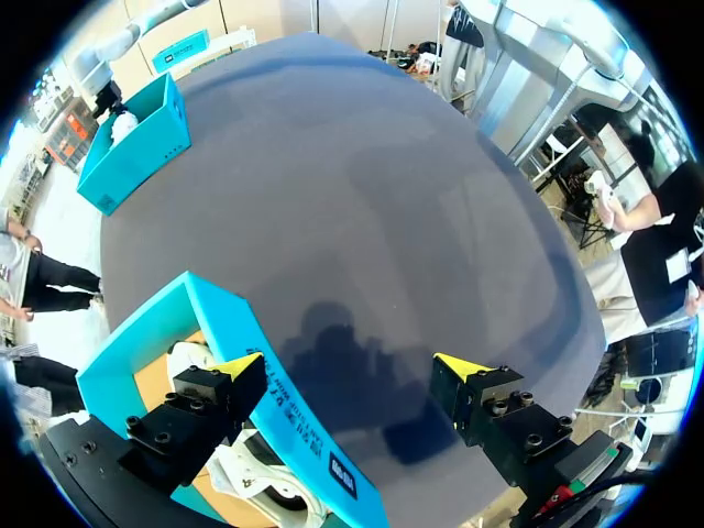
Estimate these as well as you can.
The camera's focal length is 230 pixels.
The scene depth at the point at <295, 169> is 0.38m.
The scene depth at the point at <344, 347> is 0.30m.
The scene depth at the point at <426, 297> is 0.32m.
The scene depth at the point at <418, 238> is 0.35m.
The scene depth at the point at <450, 160> is 0.41m.
The scene depth at the point at <165, 276> is 0.31m.
Relative to the camera, the point at <446, 426> sits at a depth of 0.27m.
The direct distance between the point at <344, 347> and the point at <426, 297> works out to 0.14m.
